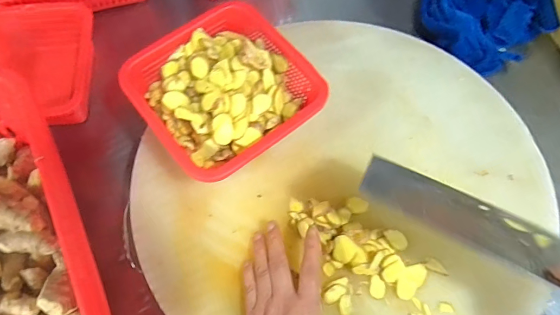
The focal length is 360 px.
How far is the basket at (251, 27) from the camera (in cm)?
41.2
